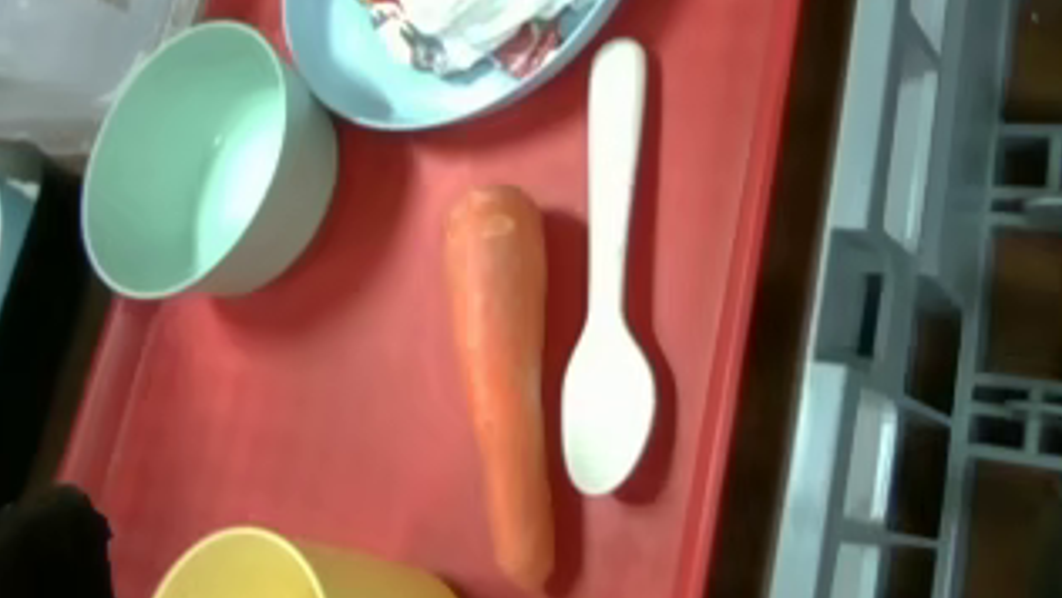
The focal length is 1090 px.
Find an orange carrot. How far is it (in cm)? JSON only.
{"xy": [495, 226], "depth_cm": 36.5}
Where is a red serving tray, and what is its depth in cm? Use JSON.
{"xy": [273, 401], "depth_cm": 43.3}
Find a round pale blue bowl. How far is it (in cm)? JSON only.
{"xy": [378, 92], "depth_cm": 45.4}
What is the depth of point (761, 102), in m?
0.359
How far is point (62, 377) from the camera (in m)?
0.513
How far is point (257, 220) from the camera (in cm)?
41.2
